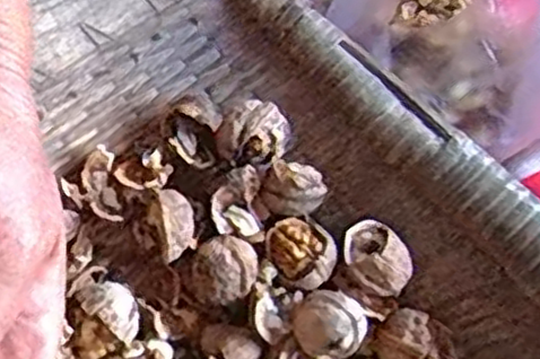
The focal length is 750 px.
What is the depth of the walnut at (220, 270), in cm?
34.3
